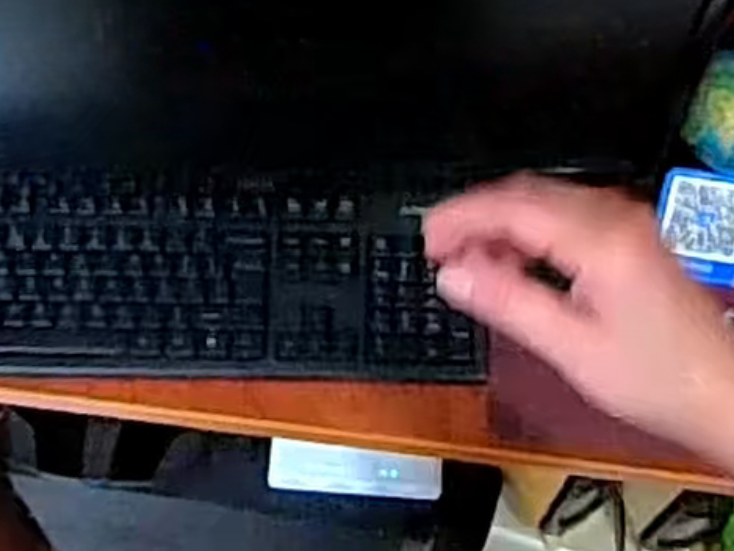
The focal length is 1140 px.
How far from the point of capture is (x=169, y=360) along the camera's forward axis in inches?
30.82

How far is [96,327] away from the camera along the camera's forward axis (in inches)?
31.01

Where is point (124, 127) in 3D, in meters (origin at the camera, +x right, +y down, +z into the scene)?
(-0.176, -0.107, 0.827)

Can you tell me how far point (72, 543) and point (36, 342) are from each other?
511 millimetres

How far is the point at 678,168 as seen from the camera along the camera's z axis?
0.83m

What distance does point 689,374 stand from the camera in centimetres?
37.8

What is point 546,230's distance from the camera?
392 mm

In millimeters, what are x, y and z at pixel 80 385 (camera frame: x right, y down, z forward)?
(-197, 76, 787)

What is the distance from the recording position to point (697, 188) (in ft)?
2.71

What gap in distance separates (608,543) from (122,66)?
672 millimetres

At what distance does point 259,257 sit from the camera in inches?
31.62

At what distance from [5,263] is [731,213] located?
51.8 centimetres

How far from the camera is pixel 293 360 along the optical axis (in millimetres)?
796

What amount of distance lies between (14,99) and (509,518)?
2.092 ft

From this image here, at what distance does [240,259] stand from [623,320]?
0.46 meters

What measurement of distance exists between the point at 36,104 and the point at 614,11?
417 mm

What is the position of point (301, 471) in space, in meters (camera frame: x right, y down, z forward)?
(-0.059, 0.176, 1.025)

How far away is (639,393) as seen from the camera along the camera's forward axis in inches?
14.98
